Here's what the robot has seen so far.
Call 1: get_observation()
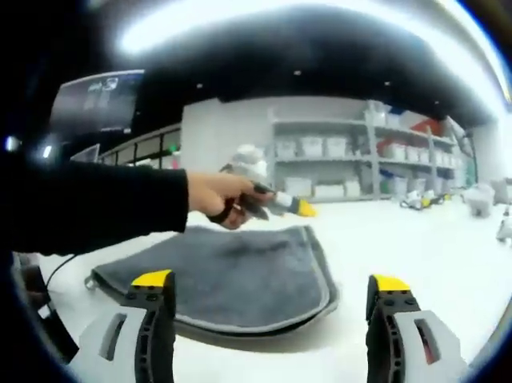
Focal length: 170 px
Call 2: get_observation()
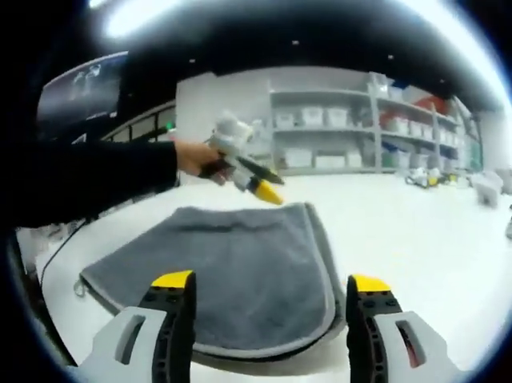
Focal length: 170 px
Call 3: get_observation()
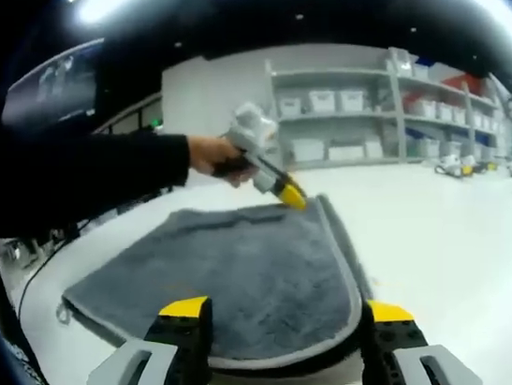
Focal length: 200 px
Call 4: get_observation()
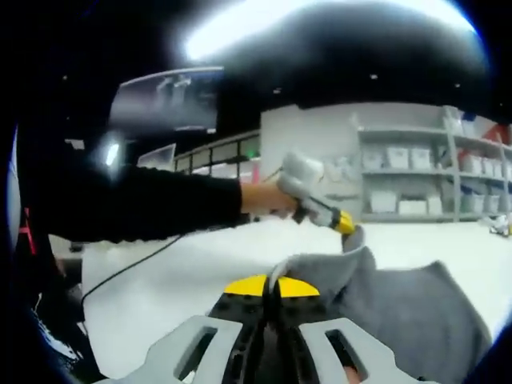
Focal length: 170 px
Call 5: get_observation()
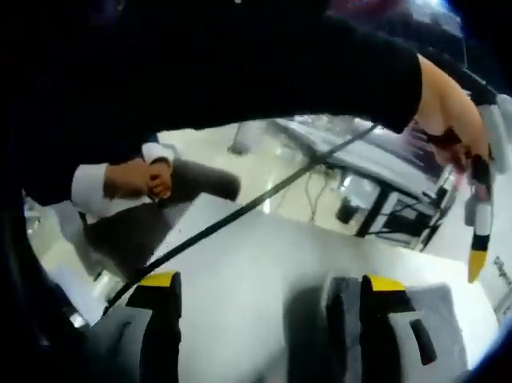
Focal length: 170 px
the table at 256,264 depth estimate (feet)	0.5
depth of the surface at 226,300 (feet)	0.4
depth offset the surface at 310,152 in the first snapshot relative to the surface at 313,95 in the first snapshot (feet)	-1.8
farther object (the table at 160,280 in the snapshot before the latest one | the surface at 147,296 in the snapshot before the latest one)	table at 160,280 in the snapshot before the latest one
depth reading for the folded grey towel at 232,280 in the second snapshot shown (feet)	0.6
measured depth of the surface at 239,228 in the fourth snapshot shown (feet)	3.0
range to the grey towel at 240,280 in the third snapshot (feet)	0.6
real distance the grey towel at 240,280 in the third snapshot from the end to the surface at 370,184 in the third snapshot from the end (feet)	1.8
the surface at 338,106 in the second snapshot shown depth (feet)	8.3
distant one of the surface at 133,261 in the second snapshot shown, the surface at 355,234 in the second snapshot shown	surface at 355,234 in the second snapshot shown
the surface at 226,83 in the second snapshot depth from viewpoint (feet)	9.2
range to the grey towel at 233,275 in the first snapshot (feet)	0.8
